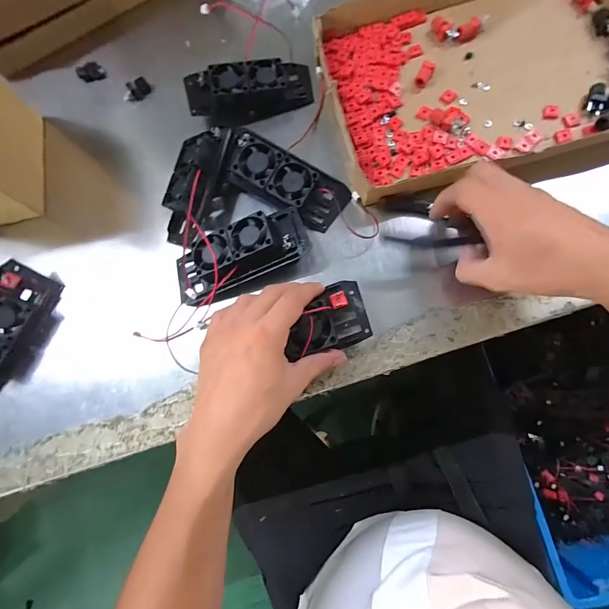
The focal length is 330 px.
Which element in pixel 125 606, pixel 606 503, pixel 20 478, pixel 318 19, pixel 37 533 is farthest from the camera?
pixel 37 533

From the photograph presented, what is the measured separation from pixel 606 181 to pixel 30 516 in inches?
64.94

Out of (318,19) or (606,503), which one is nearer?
(318,19)

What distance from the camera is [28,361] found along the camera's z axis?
13.64 inches

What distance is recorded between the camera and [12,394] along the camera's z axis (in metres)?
0.344

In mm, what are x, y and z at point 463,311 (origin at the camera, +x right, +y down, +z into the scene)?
(146, 7, 306)

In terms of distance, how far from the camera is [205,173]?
1.115 feet

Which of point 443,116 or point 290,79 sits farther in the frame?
point 290,79

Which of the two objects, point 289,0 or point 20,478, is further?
point 289,0

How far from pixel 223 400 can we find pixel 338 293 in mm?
132

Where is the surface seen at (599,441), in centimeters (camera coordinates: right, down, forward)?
(66.6, 31.0, 75.1)

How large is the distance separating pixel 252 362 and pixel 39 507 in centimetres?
136.4

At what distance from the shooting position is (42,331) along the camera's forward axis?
1.156ft

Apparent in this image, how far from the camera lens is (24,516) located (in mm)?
1080

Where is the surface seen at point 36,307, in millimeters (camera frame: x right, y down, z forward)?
(-279, 3, 345)

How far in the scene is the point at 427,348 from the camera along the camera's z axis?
306mm

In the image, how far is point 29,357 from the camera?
0.346m

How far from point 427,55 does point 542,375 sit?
28.74 inches

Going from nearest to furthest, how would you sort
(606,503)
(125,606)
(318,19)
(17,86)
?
(125,606) < (318,19) < (17,86) < (606,503)

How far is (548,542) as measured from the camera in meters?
0.654

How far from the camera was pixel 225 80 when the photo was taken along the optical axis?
356 mm

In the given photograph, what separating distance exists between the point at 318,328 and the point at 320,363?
29 mm

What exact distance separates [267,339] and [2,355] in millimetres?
291
